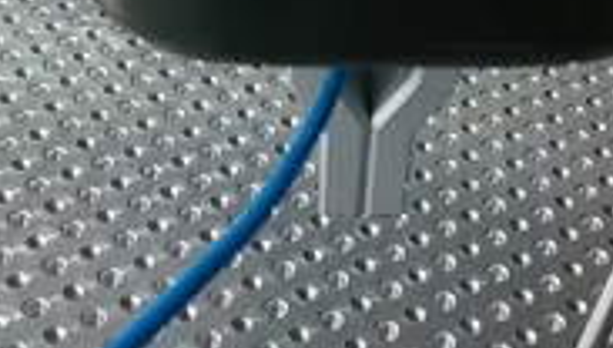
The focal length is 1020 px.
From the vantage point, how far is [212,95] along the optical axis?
453 mm

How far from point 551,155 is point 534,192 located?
2.9 cm

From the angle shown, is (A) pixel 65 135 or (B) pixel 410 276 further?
(A) pixel 65 135

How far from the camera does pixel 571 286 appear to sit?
0.391 m

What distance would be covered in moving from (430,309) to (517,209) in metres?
0.074

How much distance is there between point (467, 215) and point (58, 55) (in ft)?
0.647

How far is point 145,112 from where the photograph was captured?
438 millimetres

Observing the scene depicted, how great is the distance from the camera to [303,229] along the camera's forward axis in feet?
1.294

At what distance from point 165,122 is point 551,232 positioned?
0.167 meters

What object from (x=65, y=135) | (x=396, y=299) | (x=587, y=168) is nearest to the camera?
(x=396, y=299)

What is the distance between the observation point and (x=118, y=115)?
1.423ft

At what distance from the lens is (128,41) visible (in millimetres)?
479

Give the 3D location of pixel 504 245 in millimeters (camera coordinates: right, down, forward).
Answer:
(78, 28, 404)

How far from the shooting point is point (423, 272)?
0.387 m

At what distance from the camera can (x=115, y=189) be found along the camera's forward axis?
40.0 cm

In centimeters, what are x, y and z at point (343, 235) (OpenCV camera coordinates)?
(1.4, 2.4, 39.5)

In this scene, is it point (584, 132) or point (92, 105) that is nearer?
point (92, 105)

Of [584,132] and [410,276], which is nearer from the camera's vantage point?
[410,276]

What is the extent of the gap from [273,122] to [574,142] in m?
0.138

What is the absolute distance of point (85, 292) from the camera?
35.4cm

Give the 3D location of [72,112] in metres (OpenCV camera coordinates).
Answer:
(-0.100, -0.026, 0.431)

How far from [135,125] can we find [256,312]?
0.377 feet

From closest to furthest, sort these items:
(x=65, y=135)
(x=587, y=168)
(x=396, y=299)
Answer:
1. (x=396, y=299)
2. (x=65, y=135)
3. (x=587, y=168)
